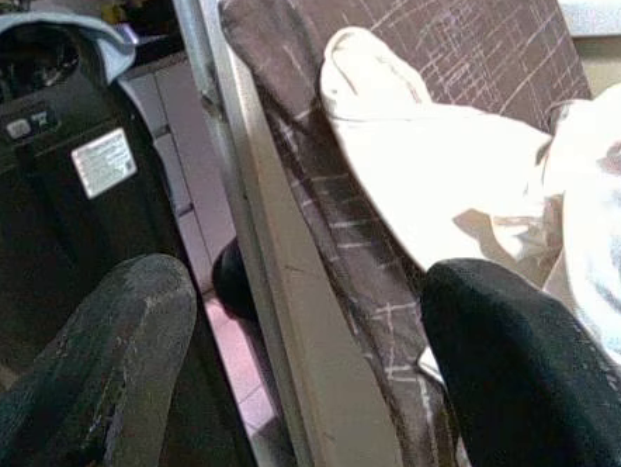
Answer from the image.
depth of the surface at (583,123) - 35.6 cm
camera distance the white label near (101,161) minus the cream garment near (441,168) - 17.1 cm
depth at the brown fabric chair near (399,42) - 38.7 cm
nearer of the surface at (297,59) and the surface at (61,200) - the surface at (297,59)
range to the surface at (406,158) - 32.7 cm
